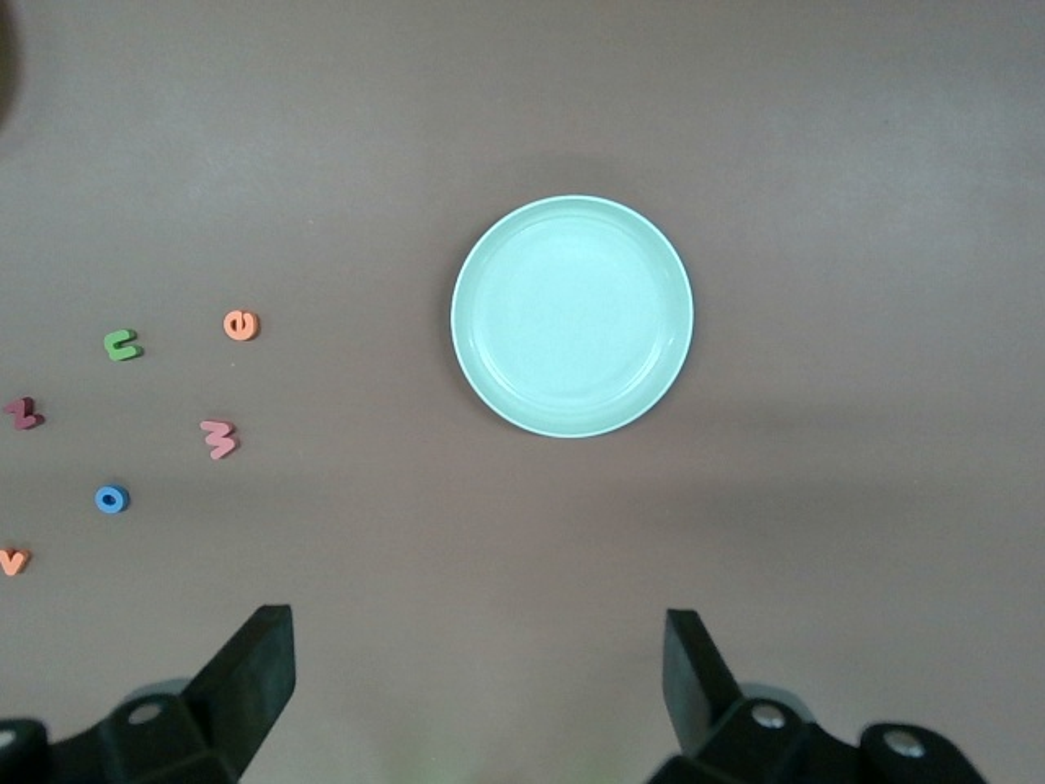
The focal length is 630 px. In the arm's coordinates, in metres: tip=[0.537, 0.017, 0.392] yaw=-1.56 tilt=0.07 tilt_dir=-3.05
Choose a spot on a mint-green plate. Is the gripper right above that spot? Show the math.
Mint-green plate: pixel (572, 311)
Where the gripper would land: (506, 382)
Error right in the picture ~ 0.057 m
Error up in the picture ~ 0.060 m
Picture right, in the arm's axes = (cos(yaw), sin(yaw)) = (cos(-1.56), sin(-1.56)) = (0.011, -1.000)
Picture up, in the arm's axes = (-sin(yaw), cos(yaw)) = (1.000, 0.011)
Move = error right * picture right + error up * picture up = 0.057 * (0.011, -1.000) + 0.060 * (1.000, 0.011) = (0.061, -0.056) m
Goal = tip + move = (0.537, 0.017) + (0.061, -0.056) = (0.598, -0.039) m
Distance to move = sqrt(0.061**2 + (-0.056)**2) = 0.083 m
Lined up (within 0.02 m)? 0.083 >= 0.02, so no
